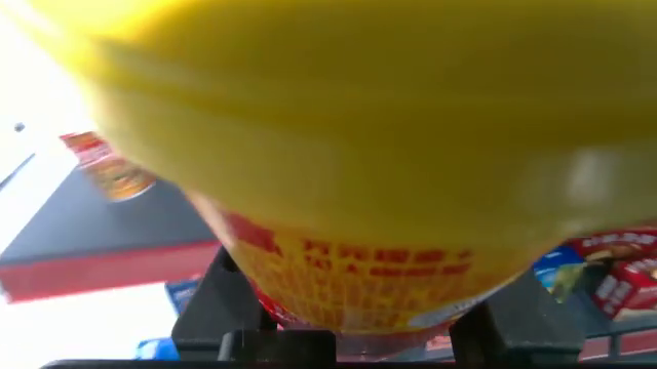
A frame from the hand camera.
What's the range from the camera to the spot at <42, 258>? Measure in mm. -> Depth: 359 mm.
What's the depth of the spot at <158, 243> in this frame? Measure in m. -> 0.365 m, roughly.
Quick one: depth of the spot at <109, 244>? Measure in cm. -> Looks like 36.5 cm.
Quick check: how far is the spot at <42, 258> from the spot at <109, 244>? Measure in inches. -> Best guess: 2.7 in.
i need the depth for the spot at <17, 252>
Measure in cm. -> Close to 36.0 cm.
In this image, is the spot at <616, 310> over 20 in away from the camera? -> Yes.
